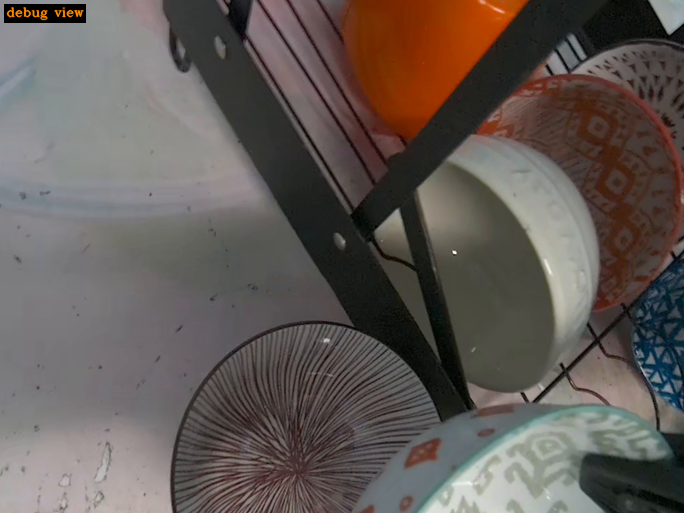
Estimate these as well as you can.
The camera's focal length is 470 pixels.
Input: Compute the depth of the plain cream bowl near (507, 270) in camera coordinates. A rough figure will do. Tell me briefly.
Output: Approximately 7 in.
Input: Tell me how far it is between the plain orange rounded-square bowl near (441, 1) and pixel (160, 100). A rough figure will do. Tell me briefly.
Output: That's roughly 6 in.
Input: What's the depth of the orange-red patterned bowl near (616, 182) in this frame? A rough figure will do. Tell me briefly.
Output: Roughly 9 in.
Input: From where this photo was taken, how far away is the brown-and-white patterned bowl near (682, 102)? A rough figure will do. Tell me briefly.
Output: Around 10 in.
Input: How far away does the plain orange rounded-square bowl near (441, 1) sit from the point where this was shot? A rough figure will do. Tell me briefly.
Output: It's 9 in away.
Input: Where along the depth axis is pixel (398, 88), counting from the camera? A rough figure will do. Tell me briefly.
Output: I'd say 10 in.
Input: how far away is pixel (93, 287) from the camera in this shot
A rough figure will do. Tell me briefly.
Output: 9 in or so.
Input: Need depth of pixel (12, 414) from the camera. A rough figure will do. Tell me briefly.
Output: I'd say 8 in.
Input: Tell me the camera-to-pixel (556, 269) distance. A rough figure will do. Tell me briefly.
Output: Approximately 7 in.
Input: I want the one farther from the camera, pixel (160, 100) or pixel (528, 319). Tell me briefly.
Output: Pixel (160, 100), by depth.
